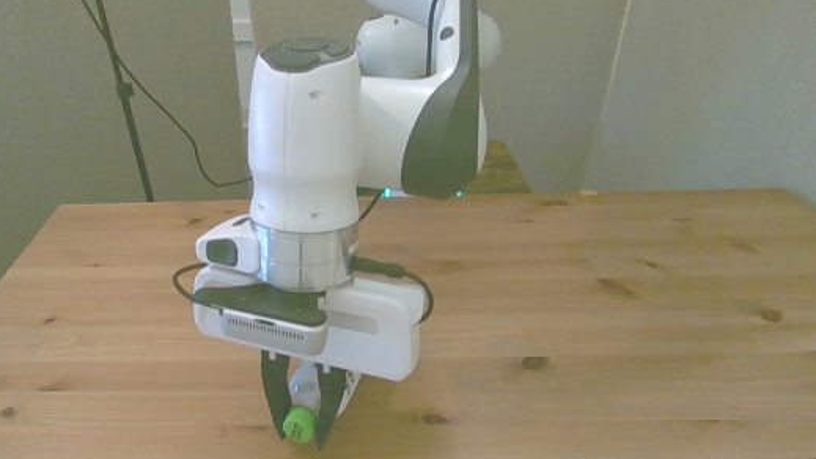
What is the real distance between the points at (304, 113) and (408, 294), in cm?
16.1
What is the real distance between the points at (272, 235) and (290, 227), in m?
0.016
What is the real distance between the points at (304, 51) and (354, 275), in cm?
17.5
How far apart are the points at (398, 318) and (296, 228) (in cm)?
10.6
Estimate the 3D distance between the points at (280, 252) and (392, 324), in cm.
10.3
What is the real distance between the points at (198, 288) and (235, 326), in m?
0.045
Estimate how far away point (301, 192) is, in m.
0.439
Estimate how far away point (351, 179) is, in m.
0.453
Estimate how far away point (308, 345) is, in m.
0.511
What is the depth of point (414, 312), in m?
0.479
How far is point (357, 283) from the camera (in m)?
0.489
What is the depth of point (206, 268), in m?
0.513
